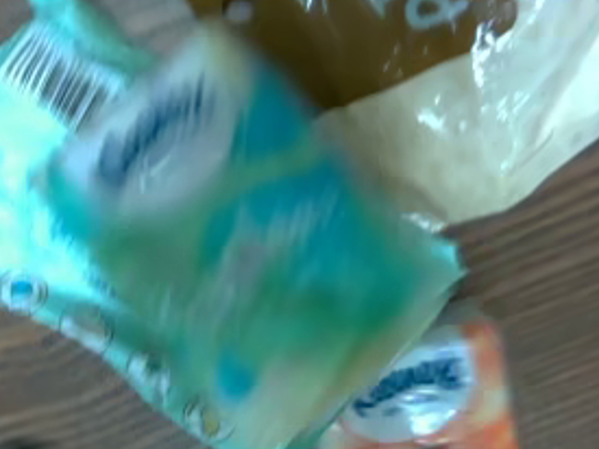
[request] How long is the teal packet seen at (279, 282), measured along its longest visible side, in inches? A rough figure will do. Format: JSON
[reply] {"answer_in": 3}
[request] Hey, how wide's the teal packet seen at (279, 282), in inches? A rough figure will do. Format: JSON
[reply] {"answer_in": 2}
